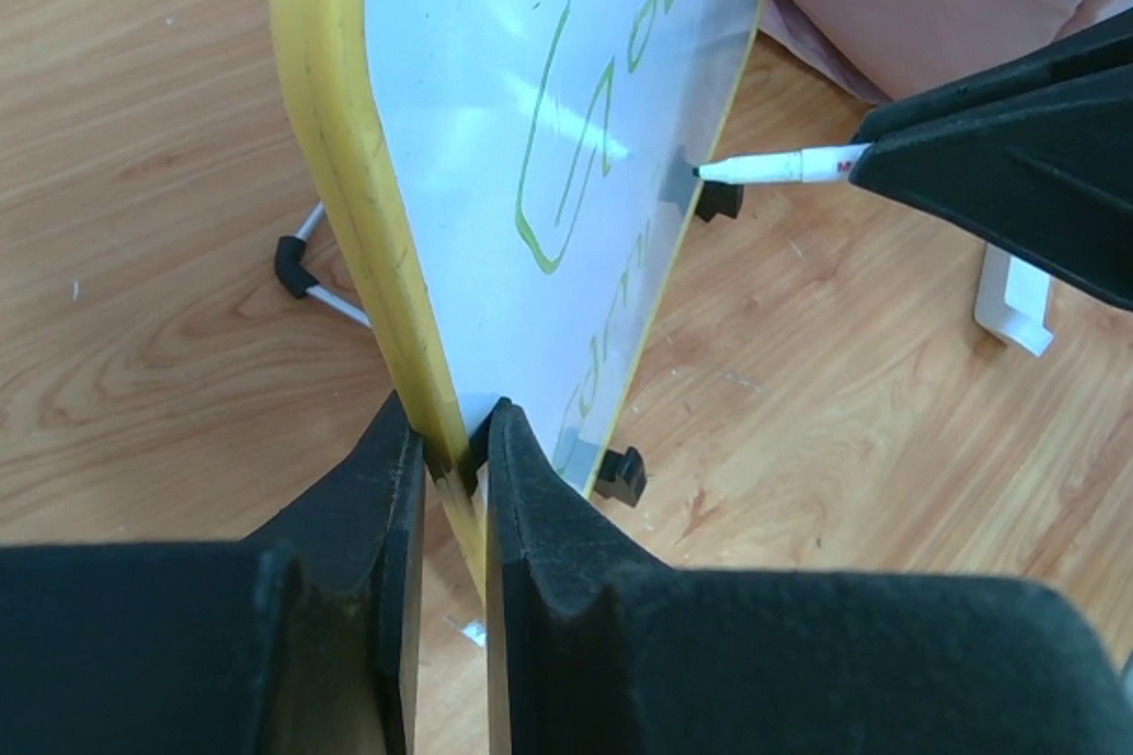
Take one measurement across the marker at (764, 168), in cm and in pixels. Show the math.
Real size: about 4.6 cm
Opposite edges: (696, 173), (854, 162)
Size in pixels = sqrt((854 - 696)^2 + (173 - 162)^2) = 158 px
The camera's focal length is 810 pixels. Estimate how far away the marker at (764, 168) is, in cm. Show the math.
Distance = focal length * real size / size in pixels = 810 * 4.6 / 158 = 23.6 cm
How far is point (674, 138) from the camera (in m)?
0.245
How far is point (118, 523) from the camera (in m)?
0.265
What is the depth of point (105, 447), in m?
0.271
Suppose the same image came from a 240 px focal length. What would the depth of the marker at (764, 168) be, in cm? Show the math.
Distance = focal length * real size / size in pixels = 240 * 4.6 / 158 = 7.0 cm
